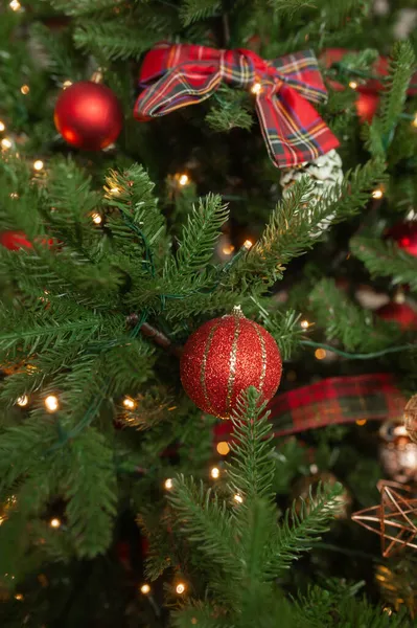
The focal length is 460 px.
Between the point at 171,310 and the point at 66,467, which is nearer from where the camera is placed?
the point at 66,467

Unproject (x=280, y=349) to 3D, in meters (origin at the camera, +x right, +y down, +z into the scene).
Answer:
(0.09, 0.04, 0.57)

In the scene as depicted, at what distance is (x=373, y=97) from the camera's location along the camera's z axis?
2.40ft

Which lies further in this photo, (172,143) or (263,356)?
(172,143)

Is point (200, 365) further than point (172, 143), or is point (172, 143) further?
point (172, 143)

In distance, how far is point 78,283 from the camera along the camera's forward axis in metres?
0.36

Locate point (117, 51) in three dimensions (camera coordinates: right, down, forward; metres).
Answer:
(-0.14, -0.39, 0.69)

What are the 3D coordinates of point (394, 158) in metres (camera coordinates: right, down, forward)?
(0.27, -0.23, 0.66)

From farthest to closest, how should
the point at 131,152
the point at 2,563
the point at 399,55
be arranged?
the point at 131,152 > the point at 399,55 > the point at 2,563

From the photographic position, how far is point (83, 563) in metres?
0.75

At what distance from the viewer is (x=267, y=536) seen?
363 mm

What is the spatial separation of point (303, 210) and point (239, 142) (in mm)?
407

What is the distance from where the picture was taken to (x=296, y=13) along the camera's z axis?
64 cm

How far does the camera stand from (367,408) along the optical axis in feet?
2.20

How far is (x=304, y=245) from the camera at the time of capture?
42cm

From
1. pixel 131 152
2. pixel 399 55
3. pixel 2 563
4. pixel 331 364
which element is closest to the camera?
pixel 2 563

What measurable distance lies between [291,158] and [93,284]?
1.12ft

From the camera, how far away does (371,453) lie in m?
0.89

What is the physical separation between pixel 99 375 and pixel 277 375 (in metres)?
0.17

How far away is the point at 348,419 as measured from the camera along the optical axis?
0.67 metres

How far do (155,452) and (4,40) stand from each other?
74 cm

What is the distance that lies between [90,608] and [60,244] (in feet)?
1.95

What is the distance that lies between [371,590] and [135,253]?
0.65m
